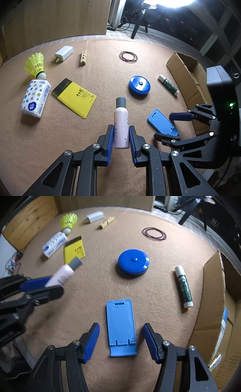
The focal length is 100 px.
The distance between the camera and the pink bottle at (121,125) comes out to 11.0 cm.
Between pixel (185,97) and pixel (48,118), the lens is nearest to pixel (48,118).
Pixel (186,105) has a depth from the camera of 22.6 cm.
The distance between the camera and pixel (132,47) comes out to 30.3 cm.
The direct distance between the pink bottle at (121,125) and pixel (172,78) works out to 24.3 cm.
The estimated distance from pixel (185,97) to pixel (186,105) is 2.3 cm.
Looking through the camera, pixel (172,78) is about 26.5 cm away.
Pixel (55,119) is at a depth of 14.5 cm.
